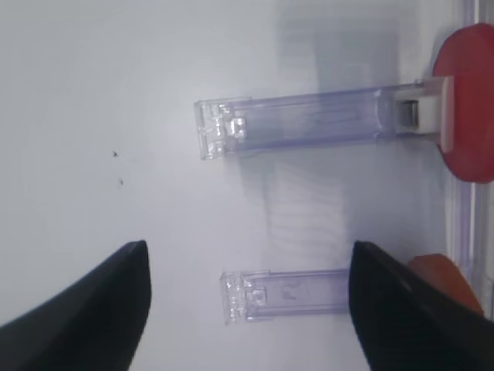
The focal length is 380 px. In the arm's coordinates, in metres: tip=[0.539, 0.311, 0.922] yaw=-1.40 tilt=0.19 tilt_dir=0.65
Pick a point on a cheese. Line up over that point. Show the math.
Cheese: pixel (440, 278)
Spot straight below the gripper: (265, 167)
Gap right in the image ≈ 0.094 m
Gap up in the image ≈ -0.047 m
Image right, in the arm's axes = (cos(yaw), sin(yaw)) = (cos(-1.40), sin(-1.40)) = (0.170, -0.985)
Image up, in the arm's axes = (-sin(yaw), cos(yaw)) = (0.985, 0.170)
Move = gap right · image right + gap up · image up = 0.094 · (0.170, -0.985) + (-0.047) · (0.985, 0.170) = (-0.030, -0.101) m
Target = tip + move = (0.539, 0.311) + (-0.030, -0.101) = (0.509, 0.210) m
Length of the move = √((-0.030)² + (-0.101)²) = 0.105 m
Lined up to begin with (within 0.02 m)? 0.105 ≥ 0.02, so no
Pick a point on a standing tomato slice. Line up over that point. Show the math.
Standing tomato slice: pixel (467, 108)
Spot straight below the gripper: (265, 167)
Gap right in the image ≈ 0.100 m
Gap up in the image ≈ 0.043 m
Image right, in the arm's axes = (cos(yaw), sin(yaw)) = (cos(-1.40), sin(-1.40)) = (0.170, -0.985)
Image up, in the arm's axes = (-sin(yaw), cos(yaw)) = (0.985, 0.170)
Move = gap right · image right + gap up · image up = 0.100 · (0.170, -0.985) + 0.043 · (0.985, 0.170) = (0.059, -0.091) m
Target = tip + move = (0.539, 0.311) + (0.059, -0.091) = (0.598, 0.220) m
Length of the move = √(0.059² + (-0.091)²) = 0.108 m
Lined up to begin with (within 0.02 m)? 0.108 ≥ 0.02, so no
